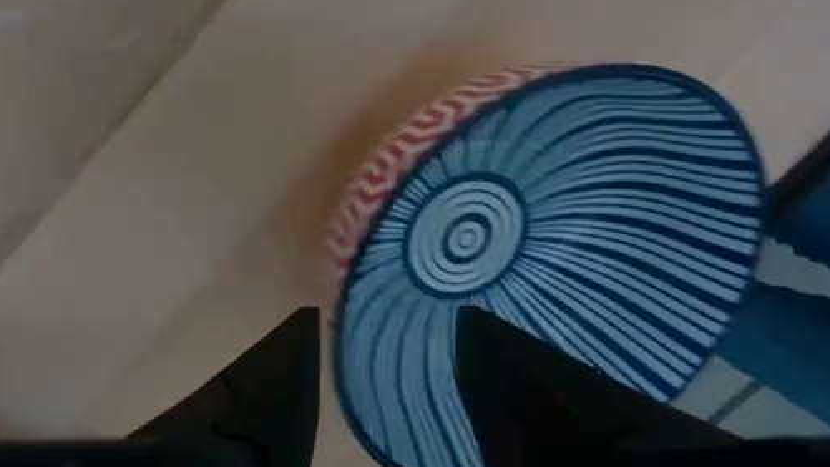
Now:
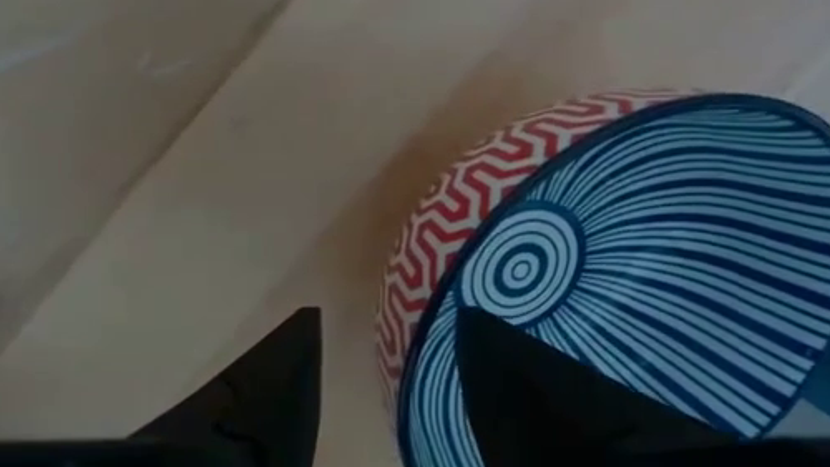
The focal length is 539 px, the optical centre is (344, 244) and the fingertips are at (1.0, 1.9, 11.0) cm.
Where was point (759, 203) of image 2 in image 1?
[674, 168]
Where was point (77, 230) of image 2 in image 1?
[40, 191]
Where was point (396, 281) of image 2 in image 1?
[344, 248]
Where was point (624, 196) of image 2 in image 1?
[561, 167]
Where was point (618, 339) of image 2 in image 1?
[562, 302]
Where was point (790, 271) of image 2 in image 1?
[705, 230]
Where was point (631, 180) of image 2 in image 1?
[566, 151]
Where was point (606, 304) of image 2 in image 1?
[548, 269]
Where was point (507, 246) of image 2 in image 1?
[451, 216]
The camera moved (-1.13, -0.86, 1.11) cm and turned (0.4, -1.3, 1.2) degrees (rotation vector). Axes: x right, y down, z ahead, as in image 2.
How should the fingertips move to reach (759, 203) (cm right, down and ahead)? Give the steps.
In image 1: (674, 168)
Lens distortion: small
Corrected for the turn = (674, 168) rotated by (-0.4, 1.3, -1.2) degrees = (689, 164)
Disparity in x = 689 - 759 = -70 px
Pixels from centre = 689 - 344 = 345 px
Depth = (focal length · move right - pixels from centre · move ahead) / disparity = (539 · (-1.13) - 345 · 1.11) / (-70) = (-609.07 - 382.95) / (-70) = -992.02 / (-70) = 14.2 cm
Right of the camera ≈ 11.1 cm
Down from the camera ≈ -1.1 cm
From the fingertips = (right, down, depth) - fingertips = (11.1, -1.1, 14.2) - (1.0, 1.9, 11.0) = (10.1, -3.0, 3.2) cm
Between the fingers? no
